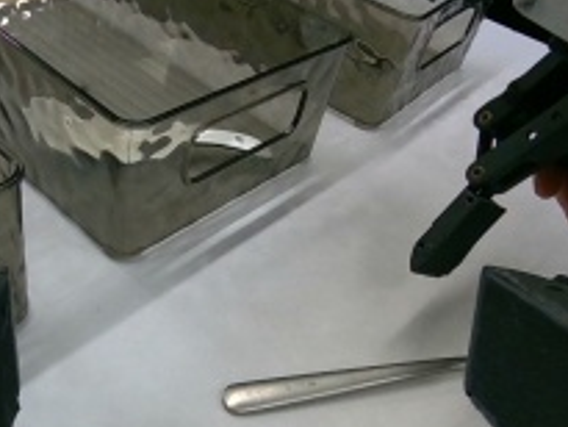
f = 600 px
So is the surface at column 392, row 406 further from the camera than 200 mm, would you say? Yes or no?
yes
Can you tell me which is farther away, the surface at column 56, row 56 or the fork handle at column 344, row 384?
the surface at column 56, row 56
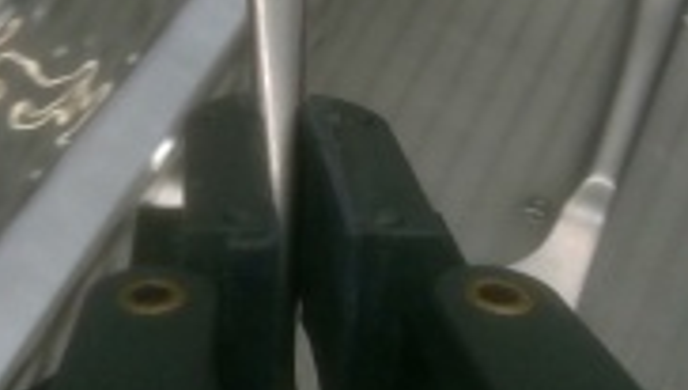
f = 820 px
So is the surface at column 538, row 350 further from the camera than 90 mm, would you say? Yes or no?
no
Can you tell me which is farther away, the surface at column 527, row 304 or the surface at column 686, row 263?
the surface at column 686, row 263
